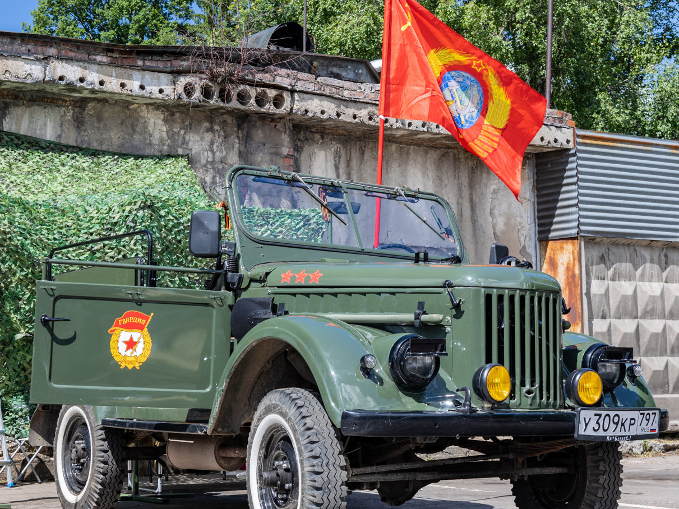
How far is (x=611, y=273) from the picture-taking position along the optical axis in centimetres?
1304

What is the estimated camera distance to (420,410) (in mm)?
4786

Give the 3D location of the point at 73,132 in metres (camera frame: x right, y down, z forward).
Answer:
(-2.85, -1.30, 10.46)

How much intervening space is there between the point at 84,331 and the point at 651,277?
9292mm

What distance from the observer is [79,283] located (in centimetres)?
616

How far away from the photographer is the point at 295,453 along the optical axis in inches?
192

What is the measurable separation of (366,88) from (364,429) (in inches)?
315

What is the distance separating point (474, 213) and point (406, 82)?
11.2 ft

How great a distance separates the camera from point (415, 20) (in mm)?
9795

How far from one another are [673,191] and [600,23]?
11885 mm

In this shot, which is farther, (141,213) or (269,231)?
(141,213)

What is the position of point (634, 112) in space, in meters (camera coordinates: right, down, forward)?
(7.44, -3.57, 24.59)

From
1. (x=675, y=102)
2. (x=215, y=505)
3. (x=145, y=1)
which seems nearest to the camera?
(x=215, y=505)

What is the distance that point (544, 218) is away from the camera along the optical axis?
43.4 feet

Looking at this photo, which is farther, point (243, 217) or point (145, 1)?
point (145, 1)

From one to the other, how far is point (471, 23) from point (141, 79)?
1354cm

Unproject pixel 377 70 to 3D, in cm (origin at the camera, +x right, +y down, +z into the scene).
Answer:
(52, -250, 1332)

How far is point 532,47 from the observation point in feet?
81.6

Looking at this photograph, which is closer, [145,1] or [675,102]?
[675,102]

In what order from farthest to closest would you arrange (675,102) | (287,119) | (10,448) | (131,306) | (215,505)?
1. (675,102)
2. (287,119)
3. (10,448)
4. (215,505)
5. (131,306)

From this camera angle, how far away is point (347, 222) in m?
6.79

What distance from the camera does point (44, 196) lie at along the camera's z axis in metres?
9.58

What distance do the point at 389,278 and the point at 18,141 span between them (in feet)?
19.6
